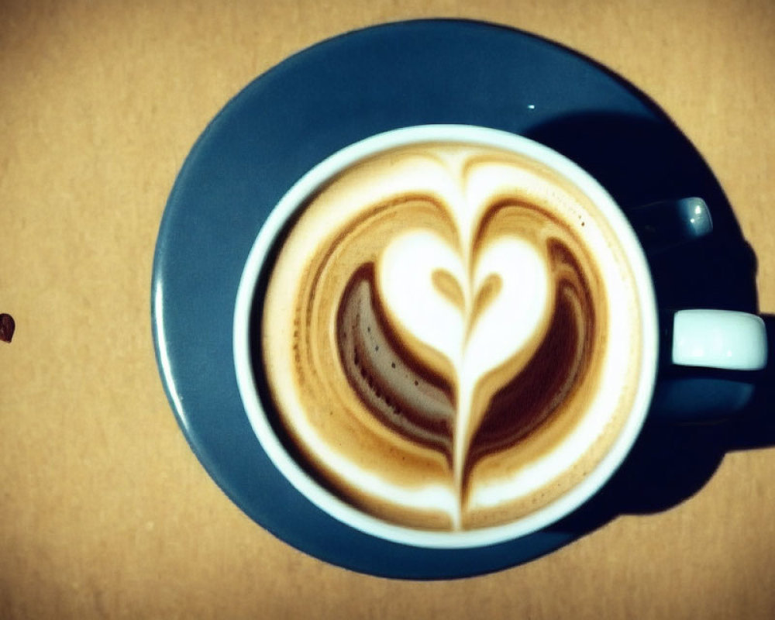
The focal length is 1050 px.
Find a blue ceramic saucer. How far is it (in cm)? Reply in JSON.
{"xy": [332, 122], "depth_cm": 26.0}
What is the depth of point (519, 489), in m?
0.248
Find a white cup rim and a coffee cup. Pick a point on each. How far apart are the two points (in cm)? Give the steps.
White cup rim: pixel (249, 370), depth ~ 23.7 cm
Coffee cup: pixel (458, 335), depth ~ 24.8 cm
Gap in the image plane ~ 4.8 cm
Depth gap = 24.8 - 23.7 = 1.1 cm
Distance = sqrt(gap in the image plane**2 + depth gap**2) = sqrt(4.8**2 + 1.1**2) = 4.9 cm
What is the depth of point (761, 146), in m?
0.275
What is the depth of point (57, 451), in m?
0.274
